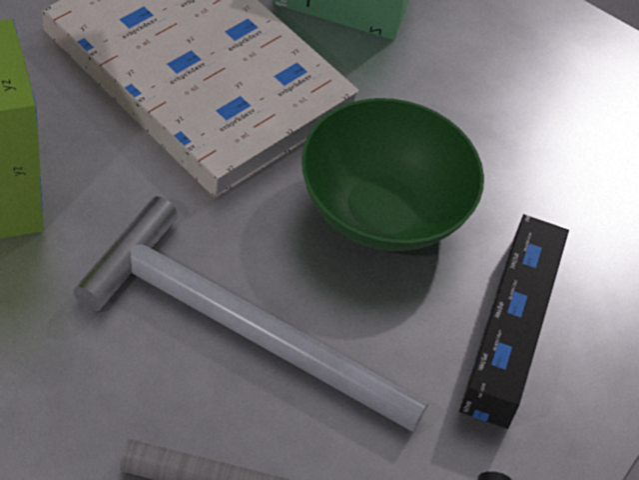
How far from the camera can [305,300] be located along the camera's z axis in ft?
3.801

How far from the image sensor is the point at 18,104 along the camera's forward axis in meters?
1.038

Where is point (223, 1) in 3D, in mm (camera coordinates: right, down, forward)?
(-89, -221, 1311)

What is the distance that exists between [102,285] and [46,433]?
0.126 metres

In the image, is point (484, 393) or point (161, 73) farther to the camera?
point (161, 73)

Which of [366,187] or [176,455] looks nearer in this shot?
[176,455]

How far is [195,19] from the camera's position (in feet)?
4.244

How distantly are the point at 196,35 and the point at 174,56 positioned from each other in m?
0.033

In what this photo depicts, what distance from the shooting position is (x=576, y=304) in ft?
3.903

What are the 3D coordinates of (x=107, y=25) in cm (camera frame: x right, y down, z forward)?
(-19.1, -19.3, 127.6)

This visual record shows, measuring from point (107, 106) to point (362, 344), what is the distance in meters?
0.322

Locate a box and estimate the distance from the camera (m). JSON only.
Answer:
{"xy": [514, 322], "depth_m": 1.124}

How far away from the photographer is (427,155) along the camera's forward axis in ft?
4.062

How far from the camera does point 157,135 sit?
123.1 cm

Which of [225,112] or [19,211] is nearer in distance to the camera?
[19,211]

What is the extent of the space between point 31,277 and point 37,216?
0.050 meters

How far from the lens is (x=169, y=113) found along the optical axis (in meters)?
1.224

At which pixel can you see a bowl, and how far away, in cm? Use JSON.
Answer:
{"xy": [391, 173], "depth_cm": 124.3}

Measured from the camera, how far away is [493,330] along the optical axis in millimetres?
1117
